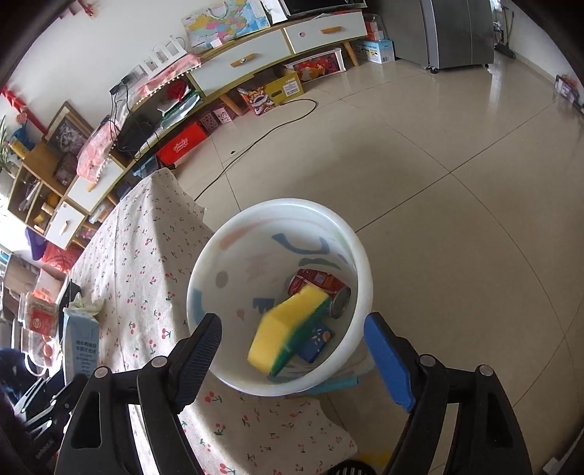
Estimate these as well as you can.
> Could you tell me how far apart the point at (162, 331) and the point at (157, 97) really are in inches?
Best guess: 47.8 in.
> Work out how far the point at (457, 174) is from the camera's viewpoint. Use inches.
The point at (457, 174) sits about 19.4 in away.
> Camera-to-point at (162, 331) range in inches?
Depth: 8.1 in.
> Estimate the camera's range to the point at (292, 396). Use inches.
Maybe 12.4 in.
> From the viewpoint of this shot, is the point at (157, 97) under 60 in away? Return a boolean.
true
> Calculate the distance from the point at (135, 117) to the point at (292, 396). Use inches.
I get 51.2 in.
